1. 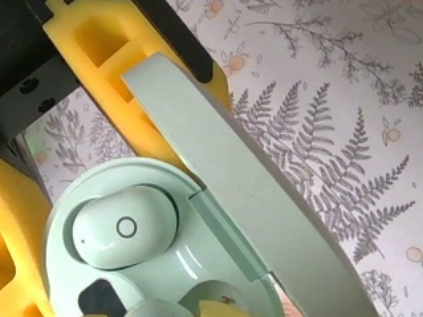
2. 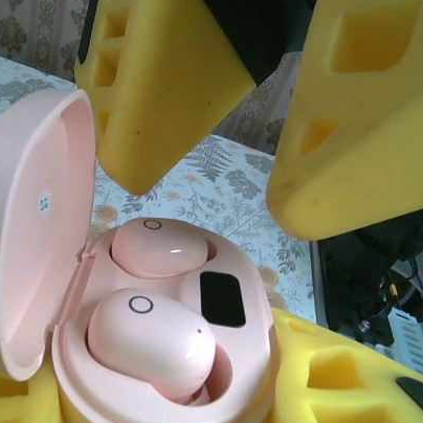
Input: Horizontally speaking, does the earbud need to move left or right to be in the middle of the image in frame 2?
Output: Right.
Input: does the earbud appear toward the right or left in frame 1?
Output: Left.
